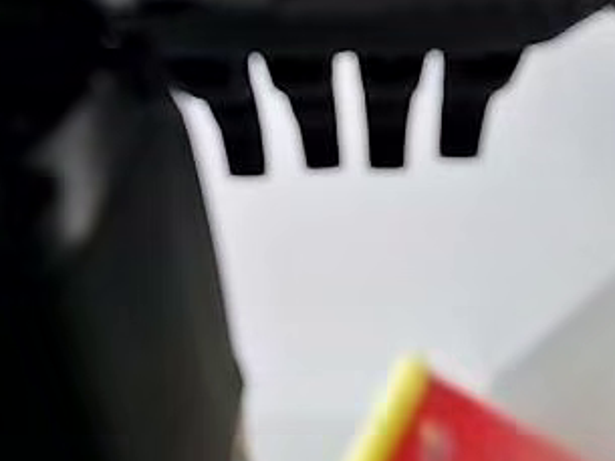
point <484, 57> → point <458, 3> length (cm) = 3.2
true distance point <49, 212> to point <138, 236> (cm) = 1.1
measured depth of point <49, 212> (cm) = 5.9
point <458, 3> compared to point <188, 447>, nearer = point <458, 3>
